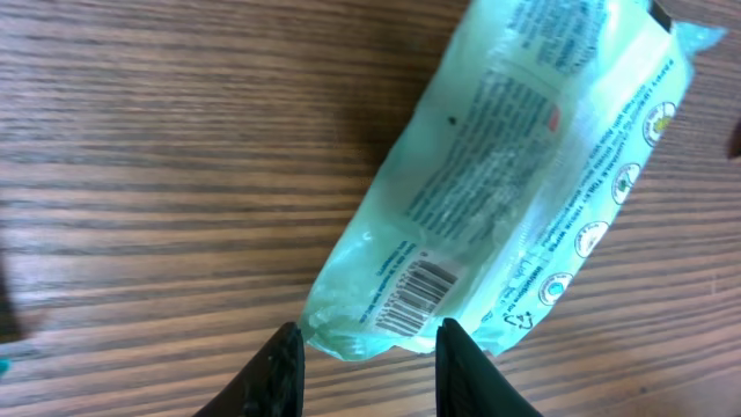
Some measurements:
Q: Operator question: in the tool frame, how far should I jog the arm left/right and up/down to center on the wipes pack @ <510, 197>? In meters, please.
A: 0.036 m right, 0.033 m up
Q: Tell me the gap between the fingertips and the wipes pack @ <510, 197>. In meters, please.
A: 0.052 m
